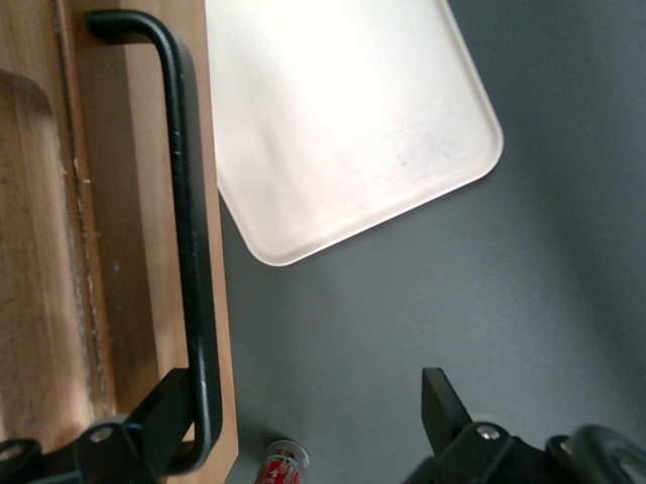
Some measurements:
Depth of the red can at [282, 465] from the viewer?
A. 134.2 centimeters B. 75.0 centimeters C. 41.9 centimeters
C
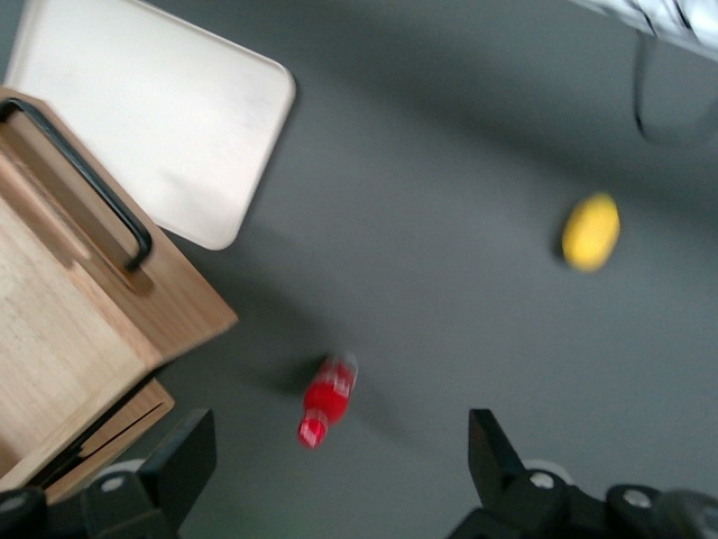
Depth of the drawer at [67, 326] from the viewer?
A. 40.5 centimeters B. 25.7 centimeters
A
